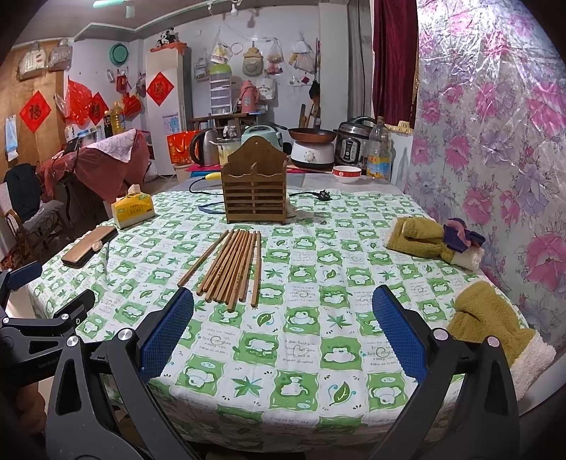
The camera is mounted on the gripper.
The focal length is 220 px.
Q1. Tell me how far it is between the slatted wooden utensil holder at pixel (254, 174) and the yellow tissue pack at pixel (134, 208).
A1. 34.8 centimetres

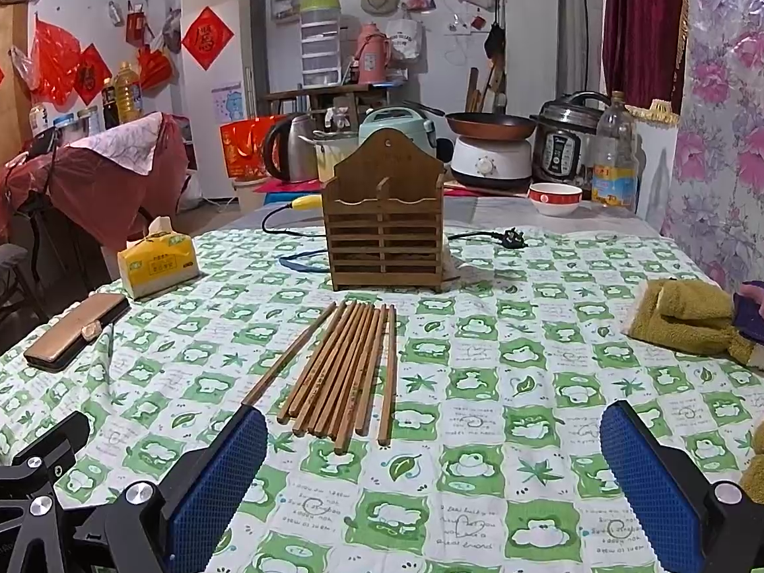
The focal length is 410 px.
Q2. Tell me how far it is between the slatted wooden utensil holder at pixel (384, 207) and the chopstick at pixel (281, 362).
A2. 21.6 centimetres

